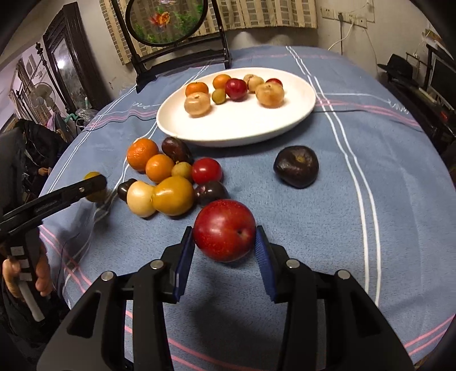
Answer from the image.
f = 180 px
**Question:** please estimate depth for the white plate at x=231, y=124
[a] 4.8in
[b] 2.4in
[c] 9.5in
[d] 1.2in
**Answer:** [c] 9.5in

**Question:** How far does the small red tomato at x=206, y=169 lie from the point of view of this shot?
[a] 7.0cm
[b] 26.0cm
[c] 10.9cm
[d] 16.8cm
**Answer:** [d] 16.8cm

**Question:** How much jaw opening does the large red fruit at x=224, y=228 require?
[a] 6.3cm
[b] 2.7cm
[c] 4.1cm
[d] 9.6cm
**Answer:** [c] 4.1cm

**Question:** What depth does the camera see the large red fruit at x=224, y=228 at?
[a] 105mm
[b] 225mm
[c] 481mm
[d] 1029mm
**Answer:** [a] 105mm

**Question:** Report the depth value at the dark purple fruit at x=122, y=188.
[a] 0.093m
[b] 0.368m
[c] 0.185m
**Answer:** [c] 0.185m

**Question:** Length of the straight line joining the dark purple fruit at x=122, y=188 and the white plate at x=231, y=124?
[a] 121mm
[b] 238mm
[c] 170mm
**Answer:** [c] 170mm

